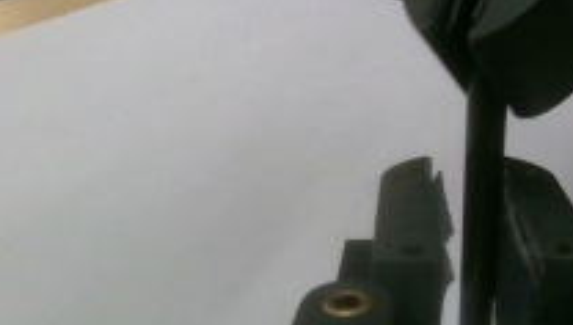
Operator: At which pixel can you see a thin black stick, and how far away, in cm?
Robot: [480, 296], 8.5 cm
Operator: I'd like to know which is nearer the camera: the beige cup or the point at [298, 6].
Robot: I don't see a beige cup.
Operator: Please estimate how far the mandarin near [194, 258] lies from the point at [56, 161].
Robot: I don't see a mandarin.
